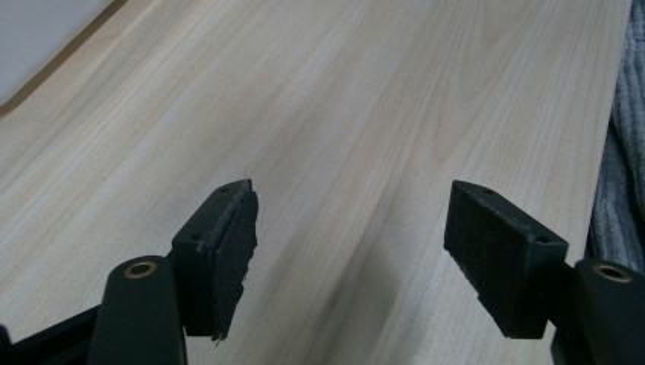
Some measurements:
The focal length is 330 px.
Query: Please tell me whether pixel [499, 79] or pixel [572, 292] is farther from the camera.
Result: pixel [499, 79]
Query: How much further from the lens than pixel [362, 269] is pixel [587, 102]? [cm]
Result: 3.9
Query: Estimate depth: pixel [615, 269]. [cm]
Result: 6.2
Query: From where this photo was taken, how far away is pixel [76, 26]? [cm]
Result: 15.3
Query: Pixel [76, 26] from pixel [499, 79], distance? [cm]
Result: 20.9
